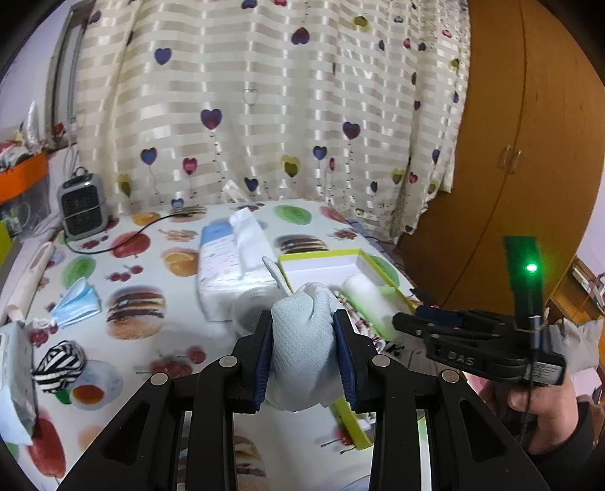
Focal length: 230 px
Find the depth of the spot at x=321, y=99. 557 millimetres
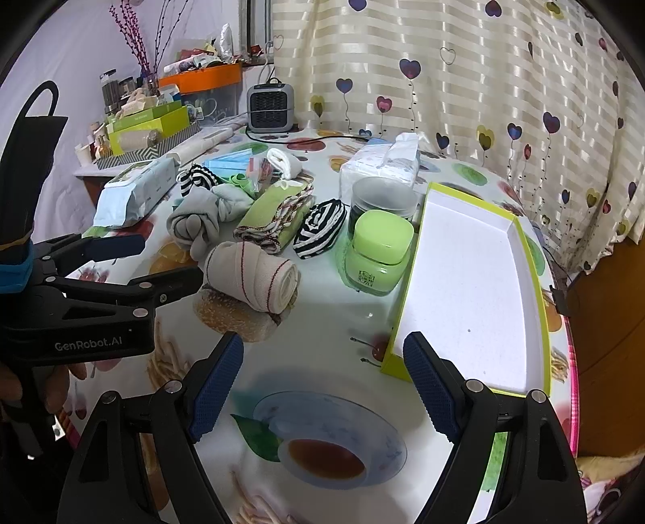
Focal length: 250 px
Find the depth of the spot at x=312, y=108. 630 millimetres
